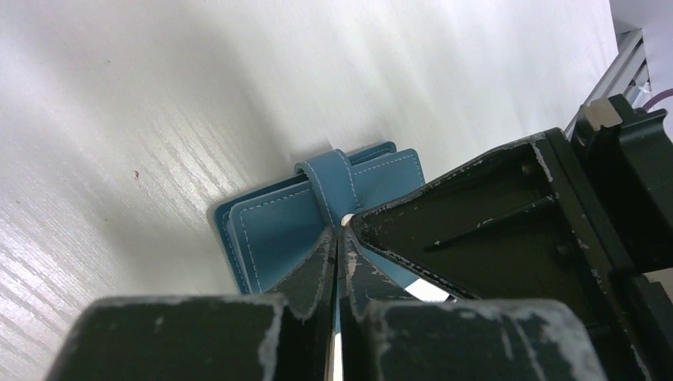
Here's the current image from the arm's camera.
the surface at (x=493, y=42) depth	25 centimetres
the surface at (x=30, y=70) observed depth	11 centimetres
greater camera distance (the surface at (x=52, y=26), the surface at (x=190, y=15))	the surface at (x=190, y=15)
camera range to the surface at (x=215, y=163)	14 centimetres
measured distance the surface at (x=301, y=199) to the surface at (x=493, y=42)	20 centimetres
straight-line distance the surface at (x=52, y=26) to the surface at (x=215, y=163)	7 centimetres
viewer distance to the surface at (x=301, y=199)	15 centimetres
